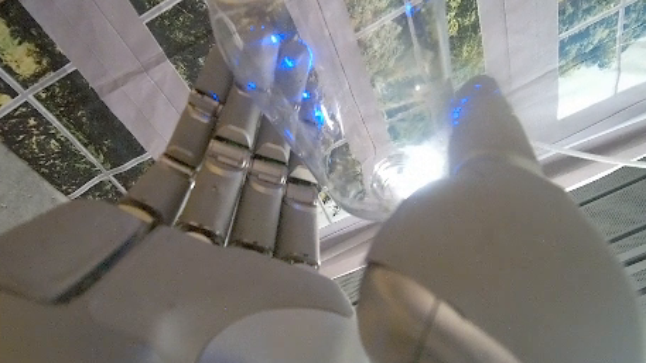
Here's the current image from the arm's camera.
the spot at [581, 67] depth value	72.2 centimetres
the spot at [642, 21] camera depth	69.2 centimetres
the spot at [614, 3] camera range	66.1 centimetres
